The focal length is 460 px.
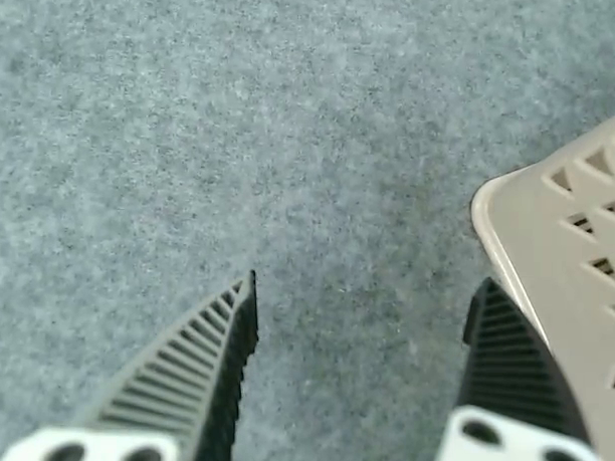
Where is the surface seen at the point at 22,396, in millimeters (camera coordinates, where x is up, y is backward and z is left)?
(-60, -164, 103)

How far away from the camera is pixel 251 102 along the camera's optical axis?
201 millimetres

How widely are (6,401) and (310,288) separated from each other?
119 millimetres

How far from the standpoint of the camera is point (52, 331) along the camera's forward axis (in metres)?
0.170

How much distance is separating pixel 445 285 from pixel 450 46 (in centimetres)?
11.7

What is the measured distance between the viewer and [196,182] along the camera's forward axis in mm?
190

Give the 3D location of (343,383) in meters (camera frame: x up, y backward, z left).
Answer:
(-0.063, -0.190, -0.015)

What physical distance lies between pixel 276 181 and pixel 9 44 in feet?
0.404

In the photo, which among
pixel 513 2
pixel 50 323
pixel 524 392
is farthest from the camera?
pixel 513 2

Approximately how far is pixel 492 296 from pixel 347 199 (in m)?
0.094

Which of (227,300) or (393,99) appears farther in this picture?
(393,99)

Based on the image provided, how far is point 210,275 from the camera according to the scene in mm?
184

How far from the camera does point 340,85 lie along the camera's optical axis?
0.211 m

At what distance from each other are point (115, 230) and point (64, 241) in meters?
0.019

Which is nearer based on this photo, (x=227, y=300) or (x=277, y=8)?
(x=227, y=300)

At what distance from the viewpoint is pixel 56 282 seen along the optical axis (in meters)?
0.173

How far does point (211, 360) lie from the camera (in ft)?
0.312

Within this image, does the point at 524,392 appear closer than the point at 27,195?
Yes

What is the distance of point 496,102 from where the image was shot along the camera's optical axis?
22.6 cm

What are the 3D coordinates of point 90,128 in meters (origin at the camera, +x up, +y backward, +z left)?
(0.042, -0.186, 0.089)

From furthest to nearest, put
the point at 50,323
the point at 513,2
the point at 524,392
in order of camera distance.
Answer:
the point at 513,2
the point at 50,323
the point at 524,392

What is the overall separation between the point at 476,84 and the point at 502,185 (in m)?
0.054

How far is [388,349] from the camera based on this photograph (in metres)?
0.194
